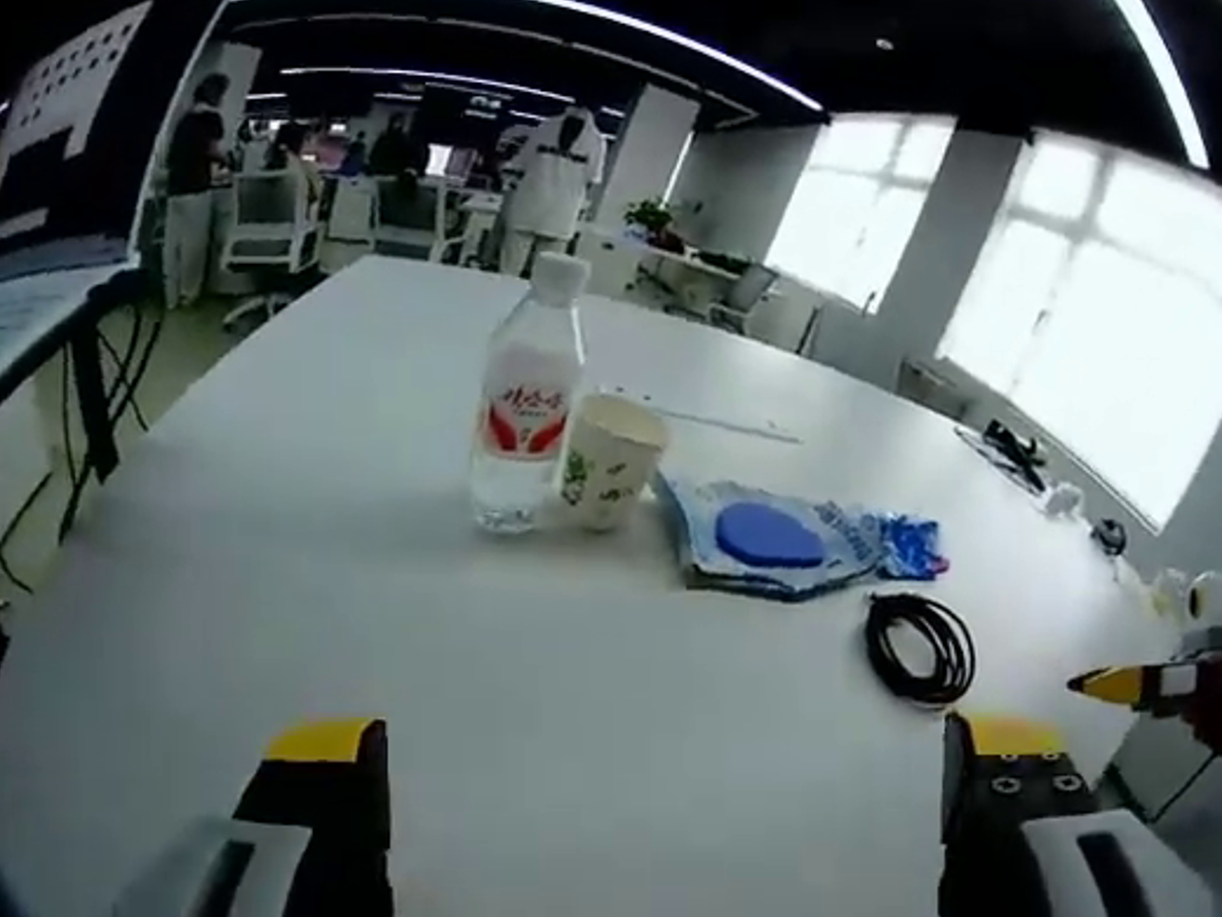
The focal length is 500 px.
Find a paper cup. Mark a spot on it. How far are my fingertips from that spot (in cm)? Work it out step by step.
Where the fingertips would meet: at (655, 695), depth ~ 12.4 cm
Paper cup: at (605, 459), depth ~ 31.3 cm
Ahead = object depth - fingertip depth = 31.3 - 12.4 = 18.9 cm
Right of the fingertips ~ -3.6 cm
Down from the fingertips ~ -7.9 cm
Straight-line distance = sqrt(ahead**2 + right**2 + down**2) = sqrt(18.9**2 + (-3.6)**2 + (-7.9)**2) = 20.8 cm
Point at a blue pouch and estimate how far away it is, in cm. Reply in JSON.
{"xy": [774, 534], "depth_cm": 41.1}
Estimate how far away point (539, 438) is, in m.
0.276
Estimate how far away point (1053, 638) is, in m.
0.474
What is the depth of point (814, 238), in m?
3.820
